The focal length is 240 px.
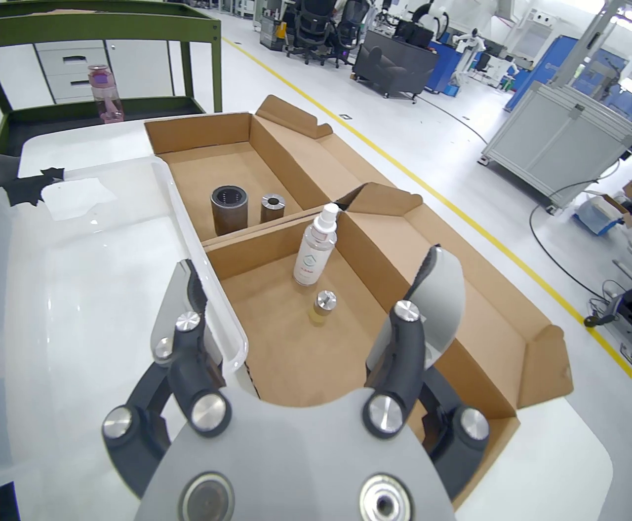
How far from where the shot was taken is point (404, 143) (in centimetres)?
236.8

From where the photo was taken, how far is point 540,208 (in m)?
2.184

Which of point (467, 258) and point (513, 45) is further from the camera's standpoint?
point (513, 45)

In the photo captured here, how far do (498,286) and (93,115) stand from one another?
4.423 ft

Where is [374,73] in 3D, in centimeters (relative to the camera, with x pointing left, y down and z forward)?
(-92.5, -251.6, 324.3)

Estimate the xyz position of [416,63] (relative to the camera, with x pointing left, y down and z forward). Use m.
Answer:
(-1.504, -2.609, 3.135)

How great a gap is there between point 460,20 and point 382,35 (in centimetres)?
391.9

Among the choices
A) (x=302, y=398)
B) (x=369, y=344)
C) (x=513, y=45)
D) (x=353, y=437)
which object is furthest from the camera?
(x=513, y=45)

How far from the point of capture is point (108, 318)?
27.6cm

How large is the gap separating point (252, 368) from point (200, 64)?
3.443 m

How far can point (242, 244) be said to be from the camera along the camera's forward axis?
0.999ft

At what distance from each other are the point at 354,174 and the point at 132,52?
1824 millimetres

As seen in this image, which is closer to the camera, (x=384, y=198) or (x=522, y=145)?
(x=384, y=198)

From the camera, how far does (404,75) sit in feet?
10.428

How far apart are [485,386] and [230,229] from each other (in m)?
0.380

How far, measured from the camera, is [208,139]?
50.3 centimetres

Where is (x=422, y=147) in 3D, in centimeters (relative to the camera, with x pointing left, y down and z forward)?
(-117.9, -107.1, 241.4)

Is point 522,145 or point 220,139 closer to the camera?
point 220,139

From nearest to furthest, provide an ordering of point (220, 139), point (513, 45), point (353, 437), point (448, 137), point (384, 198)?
point (353, 437) < point (384, 198) < point (220, 139) < point (448, 137) < point (513, 45)

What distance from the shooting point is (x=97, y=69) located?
2.084ft

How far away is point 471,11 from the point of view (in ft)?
15.554

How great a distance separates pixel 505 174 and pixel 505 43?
6.132 metres

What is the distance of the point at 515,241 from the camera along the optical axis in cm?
169.7
